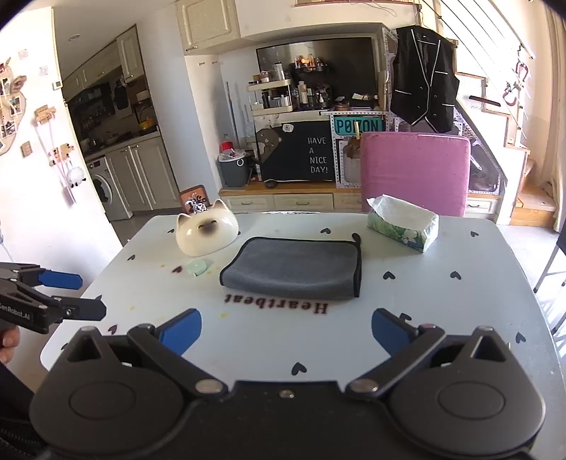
the spot at (350, 28) camera distance (m): 1.35
the spot at (278, 138) → the spot at (224, 148) length (m): 0.54
distance between the spot at (247, 134) and the spot at (464, 176) (m): 1.90
the spot at (219, 26) distance from viewpoint (m): 1.30
nearer to lens (the spot at (247, 134) / the spot at (278, 138)): spot at (278, 138)
sensor-to-spot at (464, 176) distance (m): 1.42
the spot at (302, 256) distance from viewpoint (m): 0.61
range the spot at (219, 26) to the spot at (302, 256) (m): 1.76
